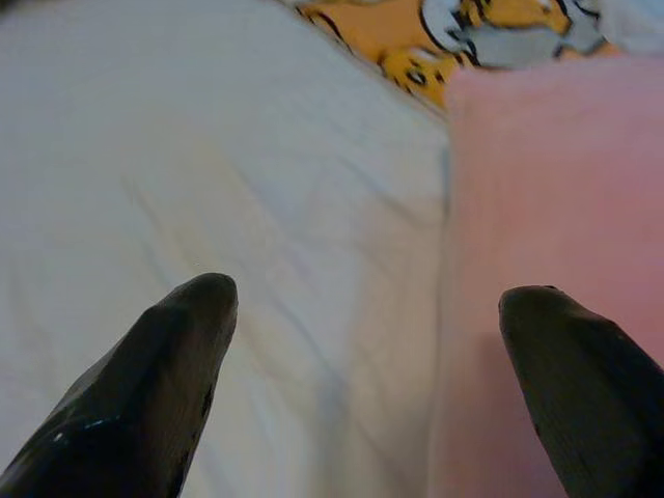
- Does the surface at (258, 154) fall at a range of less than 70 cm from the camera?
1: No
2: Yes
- 2
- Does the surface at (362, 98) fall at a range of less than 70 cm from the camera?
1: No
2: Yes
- 2
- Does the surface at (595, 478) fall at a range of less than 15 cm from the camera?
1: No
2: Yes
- 2
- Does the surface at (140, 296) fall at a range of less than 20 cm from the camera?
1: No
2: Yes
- 1
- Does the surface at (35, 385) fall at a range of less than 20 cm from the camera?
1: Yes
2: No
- 2
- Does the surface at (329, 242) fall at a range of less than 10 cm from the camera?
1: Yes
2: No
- 2
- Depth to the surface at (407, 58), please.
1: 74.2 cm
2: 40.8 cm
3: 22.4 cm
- 2
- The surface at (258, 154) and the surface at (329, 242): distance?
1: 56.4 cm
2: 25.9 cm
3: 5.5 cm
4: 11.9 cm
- 4
